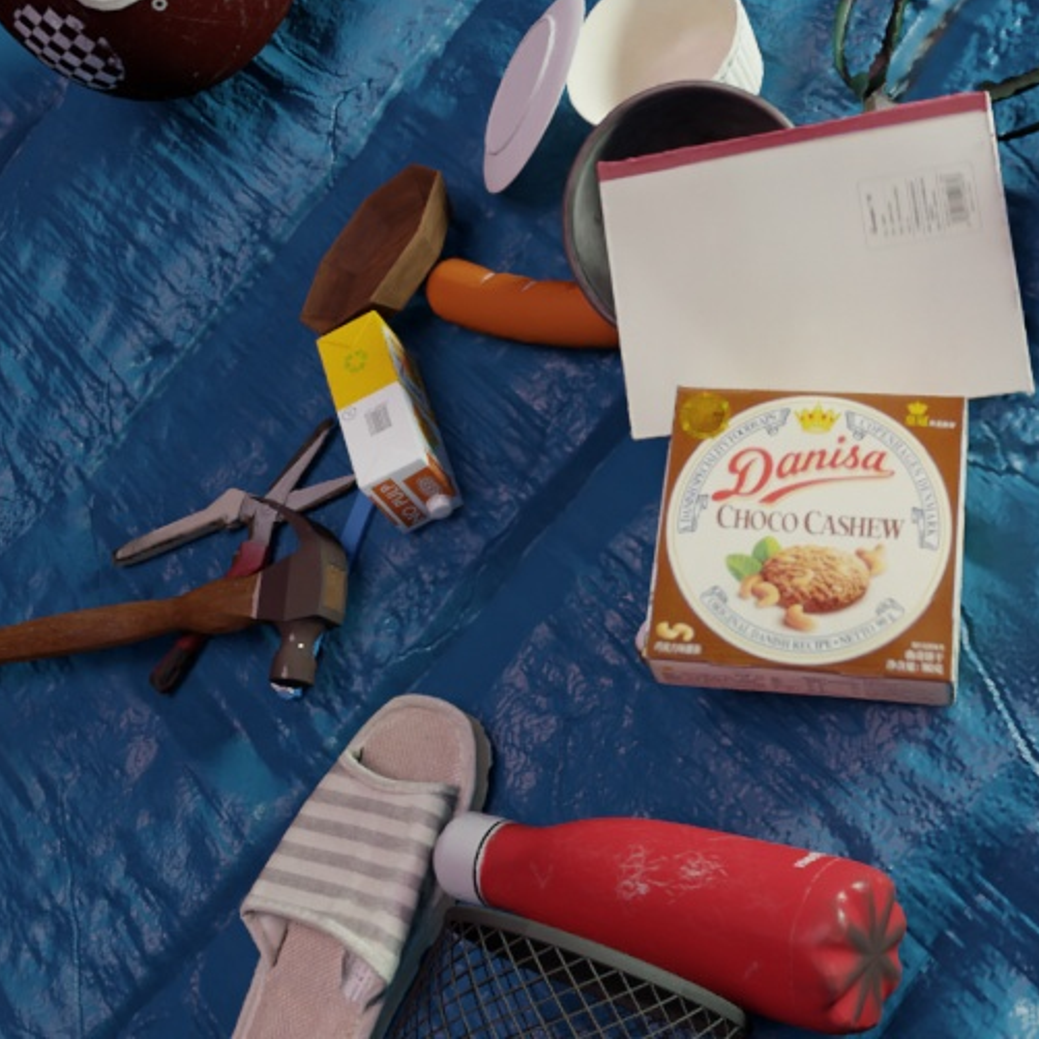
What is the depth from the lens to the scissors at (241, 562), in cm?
118.8
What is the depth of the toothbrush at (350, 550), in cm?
112.7
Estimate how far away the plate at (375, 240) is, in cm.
118.8
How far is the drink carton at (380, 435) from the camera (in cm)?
111.7
